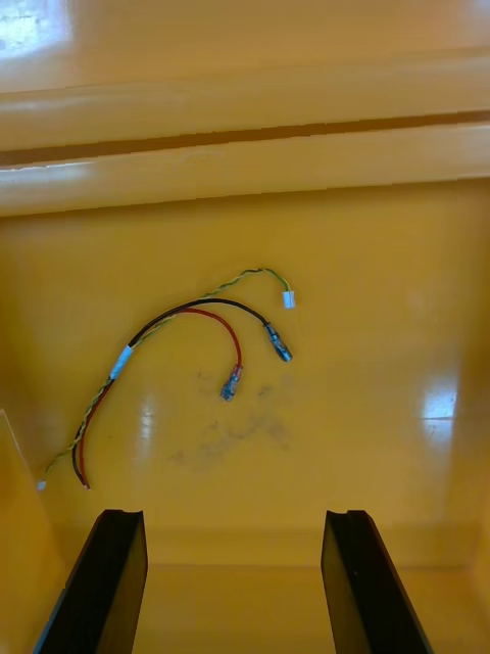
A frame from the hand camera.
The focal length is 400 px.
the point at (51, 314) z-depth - 8 inches.
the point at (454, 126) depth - 4 inches.
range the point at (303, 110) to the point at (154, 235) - 4 inches.
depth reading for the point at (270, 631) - 10 inches.
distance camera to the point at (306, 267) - 8 inches.
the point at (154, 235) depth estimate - 8 inches.
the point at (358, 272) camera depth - 8 inches.
